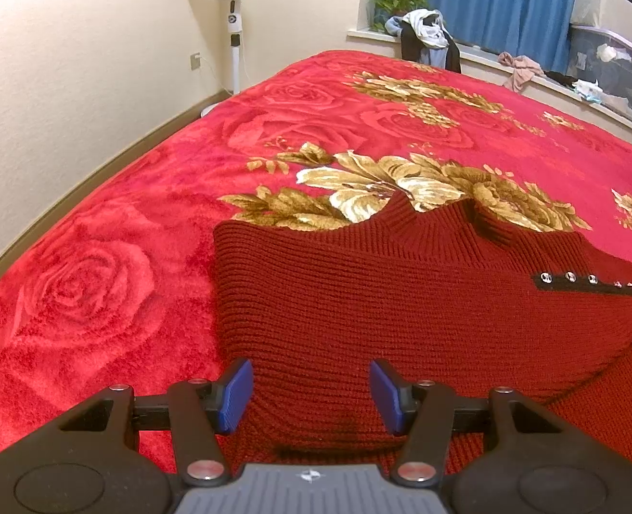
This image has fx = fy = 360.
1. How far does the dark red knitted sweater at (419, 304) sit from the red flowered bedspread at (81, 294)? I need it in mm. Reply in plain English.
The estimated distance from the dark red knitted sweater at (419, 304) to the red flowered bedspread at (81, 294) is 282 mm.
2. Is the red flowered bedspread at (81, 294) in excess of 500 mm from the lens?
no
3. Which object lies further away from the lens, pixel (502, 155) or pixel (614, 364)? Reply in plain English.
Comparing pixel (502, 155) with pixel (614, 364), the object at greater depth is pixel (502, 155).
